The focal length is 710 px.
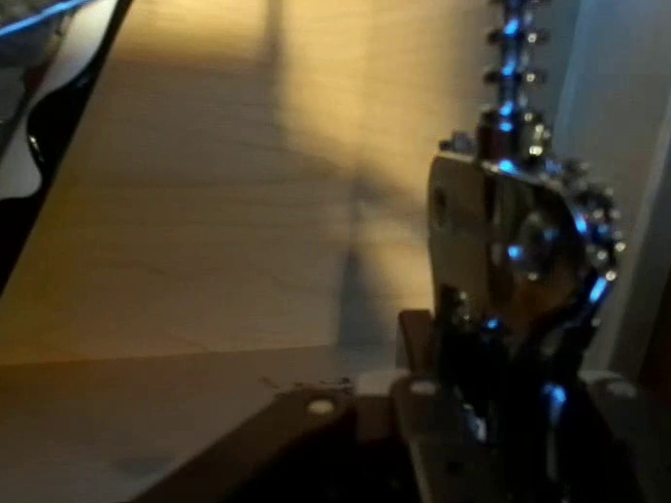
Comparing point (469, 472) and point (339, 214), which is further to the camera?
point (339, 214)

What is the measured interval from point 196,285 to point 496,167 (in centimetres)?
17.4

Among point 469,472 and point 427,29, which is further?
point 427,29

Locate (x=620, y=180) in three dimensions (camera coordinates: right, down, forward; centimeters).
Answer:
(10.8, -2.7, 27.3)

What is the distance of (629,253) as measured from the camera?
0.27 meters

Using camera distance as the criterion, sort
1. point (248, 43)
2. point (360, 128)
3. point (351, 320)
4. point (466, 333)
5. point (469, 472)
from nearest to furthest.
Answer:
point (469, 472) → point (466, 333) → point (248, 43) → point (360, 128) → point (351, 320)

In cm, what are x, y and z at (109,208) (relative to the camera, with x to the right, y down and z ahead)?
(-8.3, -1.6, 26.0)

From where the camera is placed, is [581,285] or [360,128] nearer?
[581,285]

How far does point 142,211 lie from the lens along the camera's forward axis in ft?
0.87

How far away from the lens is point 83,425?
23.9 centimetres

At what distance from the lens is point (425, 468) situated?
97 mm

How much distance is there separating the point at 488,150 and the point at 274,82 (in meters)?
0.15

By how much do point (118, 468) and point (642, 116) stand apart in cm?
22.0

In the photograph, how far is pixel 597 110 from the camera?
28.5 centimetres

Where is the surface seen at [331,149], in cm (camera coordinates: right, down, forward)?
(-0.2, -4.0, 28.1)

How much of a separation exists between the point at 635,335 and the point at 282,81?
0.17 metres

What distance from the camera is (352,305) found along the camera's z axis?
1.005ft

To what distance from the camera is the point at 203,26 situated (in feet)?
0.82

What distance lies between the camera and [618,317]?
0.893 feet

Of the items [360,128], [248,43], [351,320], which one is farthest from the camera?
[351,320]

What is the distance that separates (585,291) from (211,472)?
6.5 cm

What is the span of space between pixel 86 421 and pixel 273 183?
0.364 feet

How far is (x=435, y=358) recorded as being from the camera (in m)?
0.14
